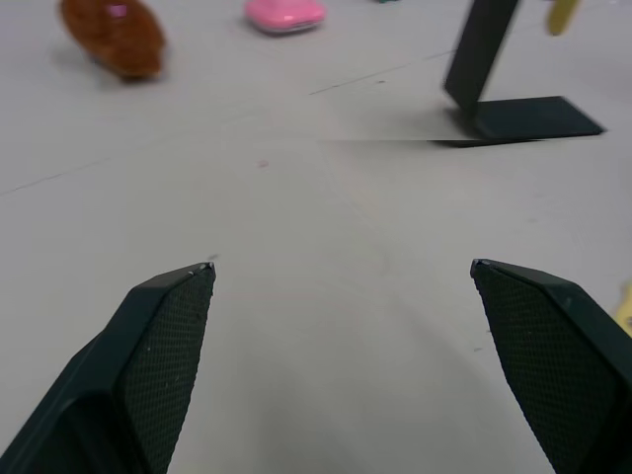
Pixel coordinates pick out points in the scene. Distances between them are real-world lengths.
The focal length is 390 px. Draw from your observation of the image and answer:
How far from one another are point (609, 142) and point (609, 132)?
0.055 ft

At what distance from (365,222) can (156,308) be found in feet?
0.548

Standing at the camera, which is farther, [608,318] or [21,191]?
[21,191]

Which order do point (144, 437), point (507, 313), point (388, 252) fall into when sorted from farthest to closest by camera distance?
point (388, 252)
point (507, 313)
point (144, 437)

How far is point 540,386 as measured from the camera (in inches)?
2.91

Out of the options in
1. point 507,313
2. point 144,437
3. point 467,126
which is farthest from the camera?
point 467,126

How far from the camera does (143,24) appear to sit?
1.071ft

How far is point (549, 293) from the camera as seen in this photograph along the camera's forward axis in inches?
2.82

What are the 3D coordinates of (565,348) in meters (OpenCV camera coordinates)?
(0.045, 0.019, 0.066)

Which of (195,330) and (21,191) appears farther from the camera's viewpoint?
(21,191)

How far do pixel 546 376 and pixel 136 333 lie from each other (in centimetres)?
7.4

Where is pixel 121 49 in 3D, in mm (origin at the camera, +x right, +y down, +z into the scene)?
(-153, -155, 318)

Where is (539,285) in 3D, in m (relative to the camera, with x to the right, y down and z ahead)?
(0.045, 0.009, 0.074)

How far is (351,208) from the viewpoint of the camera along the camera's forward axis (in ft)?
0.759

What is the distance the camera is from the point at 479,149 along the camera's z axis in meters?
0.280

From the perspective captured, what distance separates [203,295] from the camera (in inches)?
3.78

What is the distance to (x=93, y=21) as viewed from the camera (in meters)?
0.319

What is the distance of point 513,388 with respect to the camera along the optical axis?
8.4 cm

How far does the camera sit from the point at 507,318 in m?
0.086

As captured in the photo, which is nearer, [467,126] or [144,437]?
[144,437]

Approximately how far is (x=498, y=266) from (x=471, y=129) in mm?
237

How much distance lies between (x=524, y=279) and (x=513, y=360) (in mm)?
19

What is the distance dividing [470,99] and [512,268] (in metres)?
0.207
